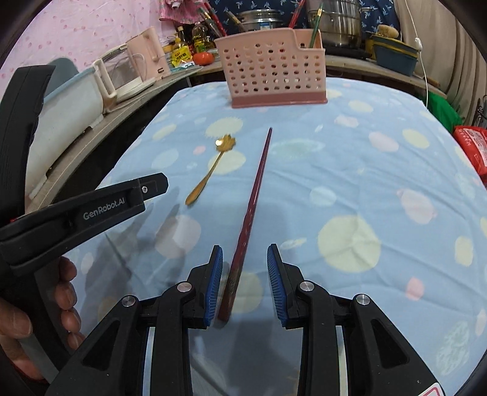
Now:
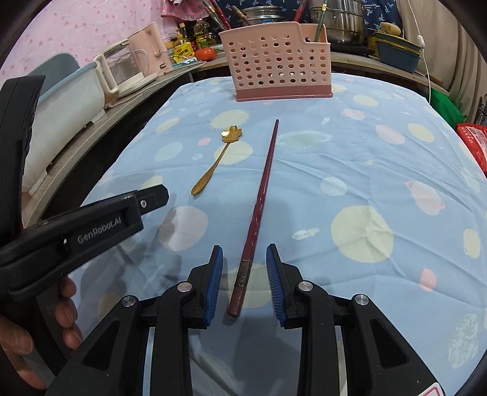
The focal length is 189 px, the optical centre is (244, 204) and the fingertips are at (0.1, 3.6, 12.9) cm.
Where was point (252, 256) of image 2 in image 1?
[241, 265]
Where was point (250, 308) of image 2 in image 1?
[244, 312]
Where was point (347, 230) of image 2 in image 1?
[334, 240]
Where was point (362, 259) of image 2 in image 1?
[347, 269]
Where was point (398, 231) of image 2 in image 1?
[386, 241]
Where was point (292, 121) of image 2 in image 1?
[285, 129]
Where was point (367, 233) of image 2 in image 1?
[354, 243]
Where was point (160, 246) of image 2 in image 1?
[155, 253]
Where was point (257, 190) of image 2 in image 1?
[247, 200]
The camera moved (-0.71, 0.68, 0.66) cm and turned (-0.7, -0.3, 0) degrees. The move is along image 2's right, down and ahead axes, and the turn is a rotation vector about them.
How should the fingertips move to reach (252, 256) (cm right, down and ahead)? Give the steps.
Same point in image 1: (241, 265)
Lens distortion: small
Corrected for the turn = (241, 265) rotated by (0.7, 0.3, 0) degrees = (242, 262)
Disparity in x = 242 - 252 = -10 px
Pixels from centre = 242 - 244 = -2 px
Depth = (focal length * move right - pixels from centre * move ahead) / disparity = (189 * (-0.71) - (-2) * 0.66) / (-10) = (-134.19 - (-1.32)) / (-10) = -132.87 / (-10) = 13.3 cm
Right of the camera ~ 0.5 cm
Down from the camera ~ 3.8 cm
Offset = (right, down, depth) - fingertips = (0.5, 3.8, 13.3) - (0.1, 3.6, 12.9) = (0.4, 0.2, 0.4) cm
If I closed now, would that point be between the fingertips? yes
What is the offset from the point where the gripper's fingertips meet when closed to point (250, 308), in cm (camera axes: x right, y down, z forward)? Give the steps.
Same point in image 1: (244, 312)
Lens distortion: too large to triangulate
Depth ~ 11.0 cm
Right of the camera ~ 0.4 cm
Down from the camera ~ 6.7 cm
Offset = (right, down, depth) - fingertips = (0.4, 6.7, 11.0) - (0.1, 3.6, 12.9) = (0.3, 3.1, -1.9) cm
If I closed now, would that point be between the fingertips? no
